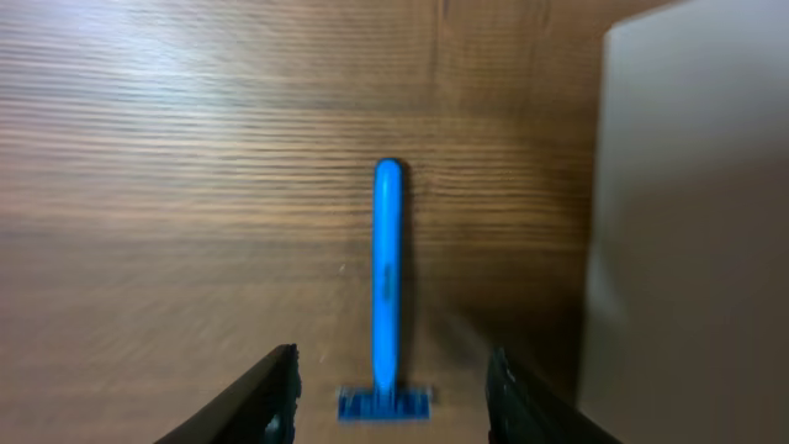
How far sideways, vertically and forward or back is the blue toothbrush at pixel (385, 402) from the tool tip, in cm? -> Left 0.4 cm, down 7.3 cm, forward 4.9 cm
